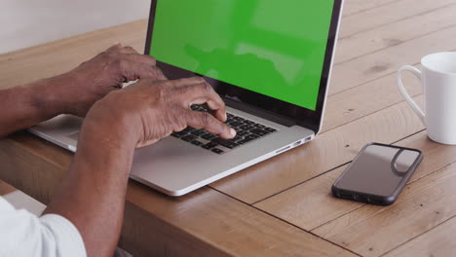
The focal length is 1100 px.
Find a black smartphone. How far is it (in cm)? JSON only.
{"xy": [377, 174], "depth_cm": 158.0}
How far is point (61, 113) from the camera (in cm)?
180.3
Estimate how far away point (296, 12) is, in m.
1.733
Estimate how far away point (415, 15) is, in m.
2.329
